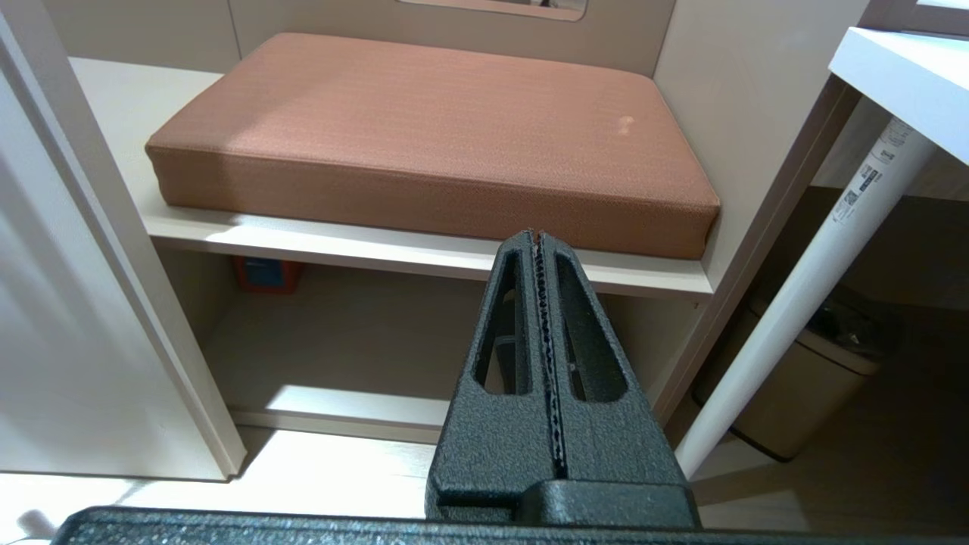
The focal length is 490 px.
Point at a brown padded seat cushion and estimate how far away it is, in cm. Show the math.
Position in the image: (425, 129)
Endpoints: (177, 113), (702, 168)
Span in pixels = sqrt((702 - 177)^2 + (168 - 113)^2) = 528 px
Physical span ≈ 66.3 cm
Depth = focal length * physical span / span in pixels = 490 * 66.3 / 528 = 61.5 cm
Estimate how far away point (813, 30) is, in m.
0.436
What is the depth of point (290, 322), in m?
0.929
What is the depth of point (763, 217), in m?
0.509
